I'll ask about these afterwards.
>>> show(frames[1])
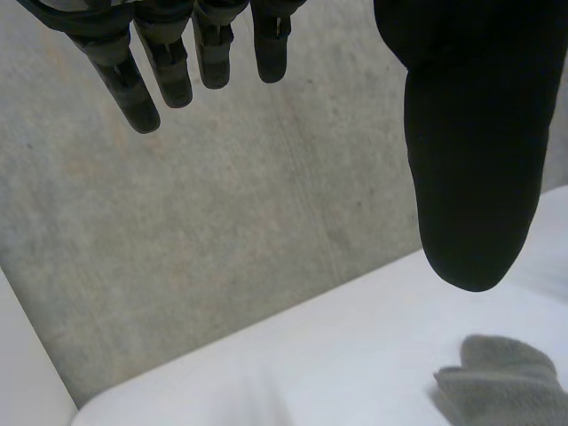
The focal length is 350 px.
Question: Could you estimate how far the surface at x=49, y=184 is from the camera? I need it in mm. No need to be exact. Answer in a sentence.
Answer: It's about 607 mm away.

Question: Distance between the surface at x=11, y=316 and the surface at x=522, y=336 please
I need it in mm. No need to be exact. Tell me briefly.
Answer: ~795 mm

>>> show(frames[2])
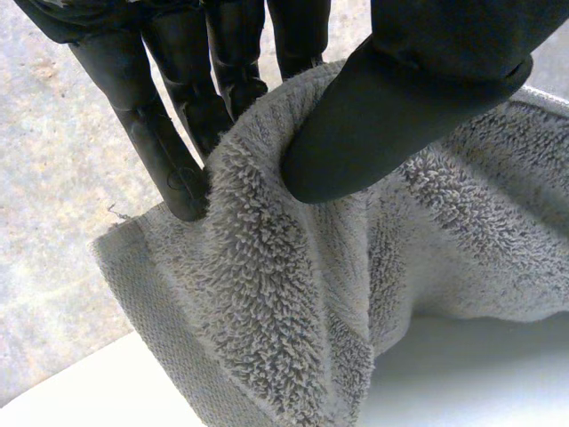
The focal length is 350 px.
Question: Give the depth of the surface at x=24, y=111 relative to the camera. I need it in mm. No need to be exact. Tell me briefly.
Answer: Maybe 482 mm.

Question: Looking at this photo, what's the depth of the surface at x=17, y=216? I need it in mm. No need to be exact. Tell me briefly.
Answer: About 500 mm.

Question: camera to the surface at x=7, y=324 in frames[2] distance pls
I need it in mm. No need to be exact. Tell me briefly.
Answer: 517 mm or so.

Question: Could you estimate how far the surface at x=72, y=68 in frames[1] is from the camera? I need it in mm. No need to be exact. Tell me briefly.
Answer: Around 592 mm.

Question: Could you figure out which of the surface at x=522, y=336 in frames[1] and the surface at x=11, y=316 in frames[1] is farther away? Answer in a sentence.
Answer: The surface at x=11, y=316 in frames[1] is the more distant one.

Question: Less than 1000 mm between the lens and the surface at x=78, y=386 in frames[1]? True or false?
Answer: true

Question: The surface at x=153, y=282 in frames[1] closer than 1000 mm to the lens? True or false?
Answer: true

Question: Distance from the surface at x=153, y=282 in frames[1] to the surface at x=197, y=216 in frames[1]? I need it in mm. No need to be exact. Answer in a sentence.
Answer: My estimate is 152 mm.

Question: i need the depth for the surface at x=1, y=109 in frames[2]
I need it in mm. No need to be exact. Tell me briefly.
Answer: Close to 473 mm.

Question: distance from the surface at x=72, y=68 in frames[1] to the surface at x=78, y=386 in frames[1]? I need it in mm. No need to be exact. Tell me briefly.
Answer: Looks like 581 mm.

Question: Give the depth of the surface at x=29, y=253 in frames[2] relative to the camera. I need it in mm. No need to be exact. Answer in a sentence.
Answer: The depth is 513 mm.

